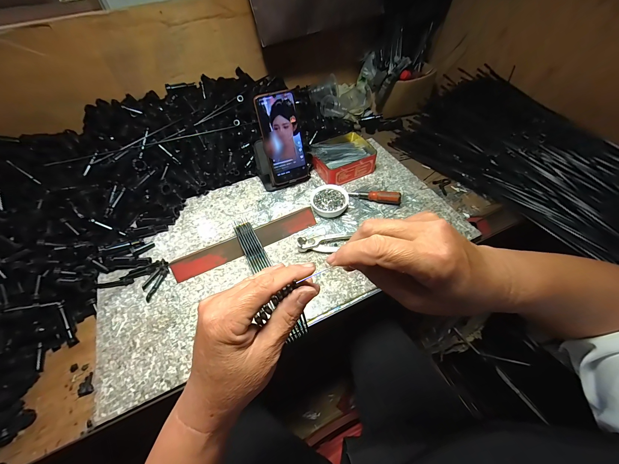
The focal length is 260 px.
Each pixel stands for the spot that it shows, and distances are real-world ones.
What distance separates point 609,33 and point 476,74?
24.8 cm

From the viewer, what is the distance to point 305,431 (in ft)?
2.91

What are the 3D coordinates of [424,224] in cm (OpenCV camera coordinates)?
(7.9, -0.5, 17.9)

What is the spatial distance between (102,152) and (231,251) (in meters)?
0.35

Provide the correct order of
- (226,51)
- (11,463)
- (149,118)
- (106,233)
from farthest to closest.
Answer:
(226,51) > (149,118) > (106,233) > (11,463)

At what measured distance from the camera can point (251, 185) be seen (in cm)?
58.4

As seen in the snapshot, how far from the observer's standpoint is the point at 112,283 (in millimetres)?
434

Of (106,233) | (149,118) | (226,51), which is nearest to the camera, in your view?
(106,233)

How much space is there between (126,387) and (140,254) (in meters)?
0.22

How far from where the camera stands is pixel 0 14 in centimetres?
53.7

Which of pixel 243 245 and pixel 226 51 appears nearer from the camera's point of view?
pixel 243 245

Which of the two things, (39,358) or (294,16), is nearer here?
(39,358)

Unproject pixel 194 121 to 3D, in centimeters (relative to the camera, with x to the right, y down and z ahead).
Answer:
(-24.5, -23.6, 56.1)

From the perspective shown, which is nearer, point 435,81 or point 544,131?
point 544,131

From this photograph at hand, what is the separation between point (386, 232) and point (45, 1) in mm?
871

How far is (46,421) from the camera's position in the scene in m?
0.35

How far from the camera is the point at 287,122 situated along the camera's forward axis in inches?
20.09

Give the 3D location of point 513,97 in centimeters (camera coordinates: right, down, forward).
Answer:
(45.9, -30.2, 58.9)

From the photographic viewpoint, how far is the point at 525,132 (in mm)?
519

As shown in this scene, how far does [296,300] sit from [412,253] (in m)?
0.09

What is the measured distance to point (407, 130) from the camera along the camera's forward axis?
69.8 centimetres

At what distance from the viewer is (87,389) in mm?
364

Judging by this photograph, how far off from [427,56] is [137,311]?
994 mm
